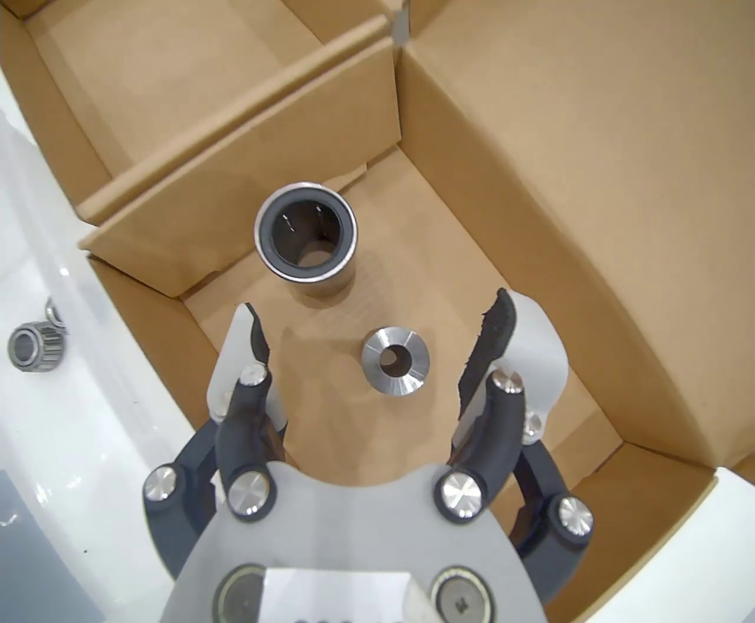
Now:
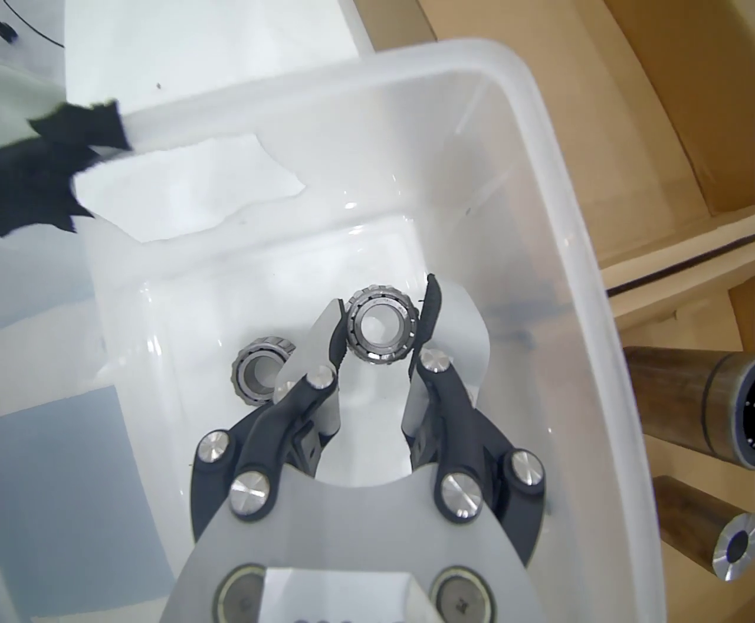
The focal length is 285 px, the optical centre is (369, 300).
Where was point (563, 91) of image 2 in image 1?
[205, 56]
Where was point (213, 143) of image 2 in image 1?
out of view
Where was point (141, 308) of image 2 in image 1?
out of view
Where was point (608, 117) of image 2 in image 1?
[249, 58]
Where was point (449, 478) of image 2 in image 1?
on the gripper
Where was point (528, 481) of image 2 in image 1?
on the gripper
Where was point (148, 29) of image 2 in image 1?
out of view
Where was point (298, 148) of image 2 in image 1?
out of view
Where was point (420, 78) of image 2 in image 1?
out of view
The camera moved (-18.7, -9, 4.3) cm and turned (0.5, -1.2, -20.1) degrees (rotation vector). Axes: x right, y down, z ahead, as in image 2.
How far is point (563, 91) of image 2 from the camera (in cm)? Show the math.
Same point in image 1: (205, 56)
Lens distortion: too large to triangulate
Estimated depth ~ 18.2 cm
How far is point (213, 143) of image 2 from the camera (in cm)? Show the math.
Same point in image 1: out of view, so can't triangulate
Estimated depth ~ 8.4 cm
